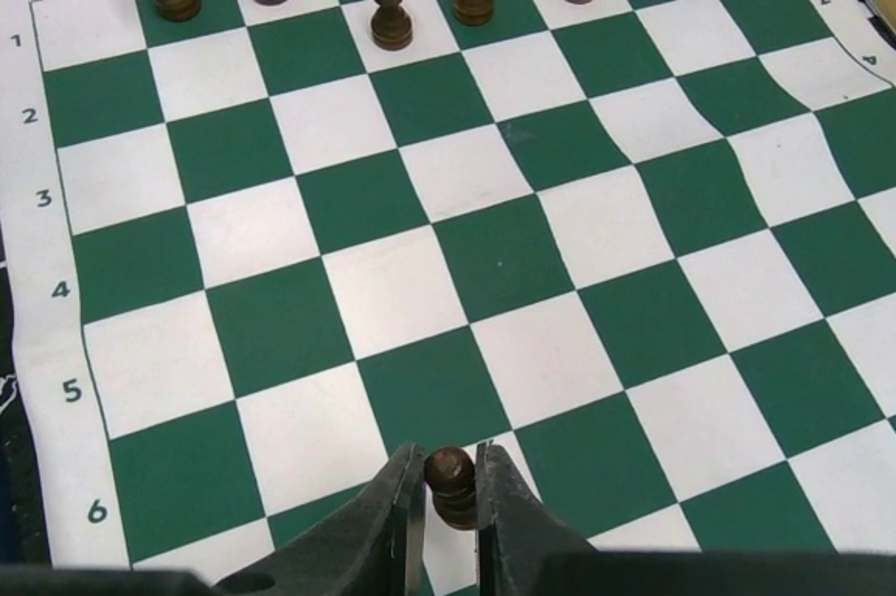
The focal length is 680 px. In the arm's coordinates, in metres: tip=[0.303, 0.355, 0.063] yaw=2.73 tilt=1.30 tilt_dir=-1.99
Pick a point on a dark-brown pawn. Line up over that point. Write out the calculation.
Dark-brown pawn: at (448, 469)
Where the gripper would land: (448, 459)
Offset right in the image ≈ 0.000 m
Offset up in the image ≈ -0.005 m
Image right, in the arm's axes = (cos(yaw), sin(yaw)) = (cos(2.73), sin(2.73)) = (-0.916, 0.400)
Image up, in the arm's axes = (-sin(yaw), cos(yaw)) = (-0.400, -0.916)
Move = offset right × image right + offset up × image up = 0.000 × (-0.916, 0.400) + (-0.005) × (-0.400, -0.916) = (0.002, 0.005) m
New position = tip + move = (0.303, 0.355) + (0.002, 0.005) = (0.305, 0.360) m
Distance to move = √(0.002² + 0.005²) = 0.005 m
Lined up to begin with (within 0.02 m)? 0.005 < 0.02, so yes
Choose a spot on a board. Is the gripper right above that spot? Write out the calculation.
Board: at (617, 236)
Where the gripper would land: (448, 459)
Offset right in the image ≈ 0.056 m
Offset up in the image ≈ 0.091 m
Image right, in the arm's axes = (cos(yaw), sin(yaw)) = (cos(2.73), sin(2.73)) = (-0.916, 0.400)
Image up, in the arm's axes = (-sin(yaw), cos(yaw)) = (-0.400, -0.916)
Move = offset right × image right + offset up × image up = 0.056 × (-0.916, 0.400) + 0.091 × (-0.400, -0.916) = (-0.088, -0.061) m
New position = tip + move = (0.303, 0.355) + (-0.088, -0.061) = (0.215, 0.294) m
Distance to move = √((-0.088)² + (-0.061)²) = 0.107 m
Lined up (within 0.02 m)? 0.107 ≥ 0.02, so no
